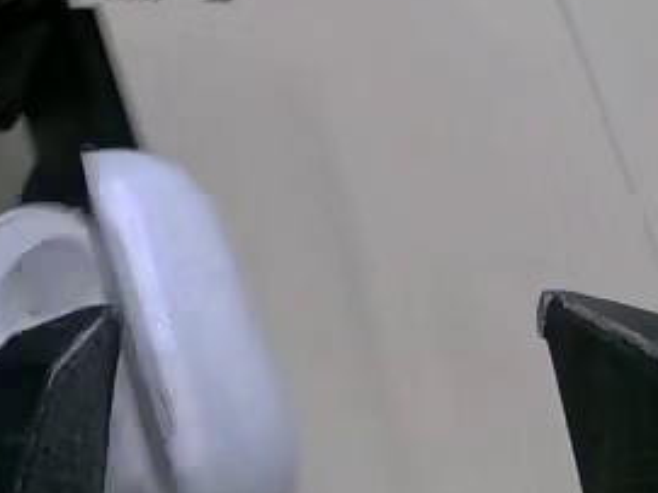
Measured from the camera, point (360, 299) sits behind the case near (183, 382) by 17.1 cm.
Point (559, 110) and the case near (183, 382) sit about 27.5 cm from each other.
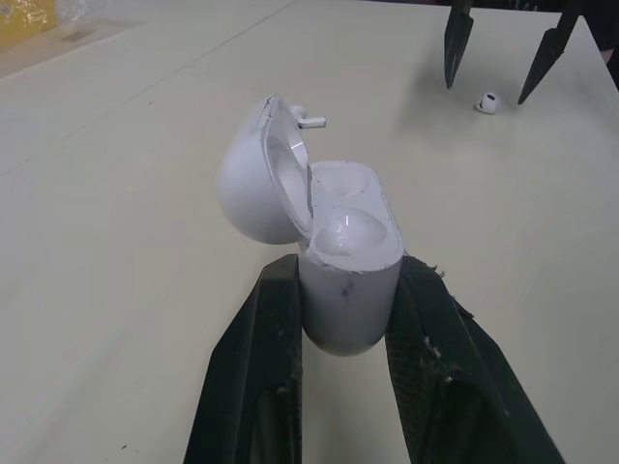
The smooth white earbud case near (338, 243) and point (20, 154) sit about 28.6 cm from each other.
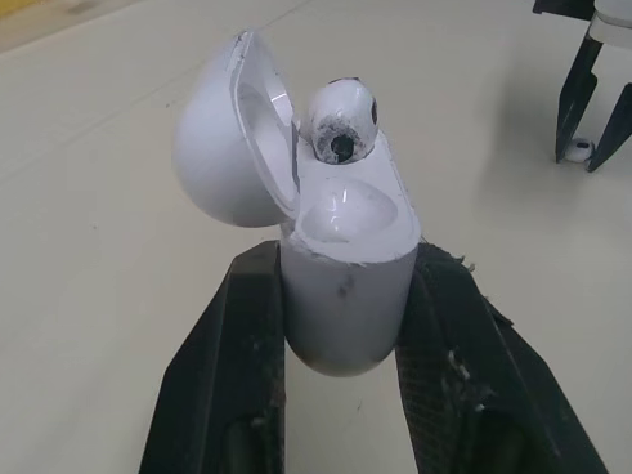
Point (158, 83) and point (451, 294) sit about 33.7 cm from each other.
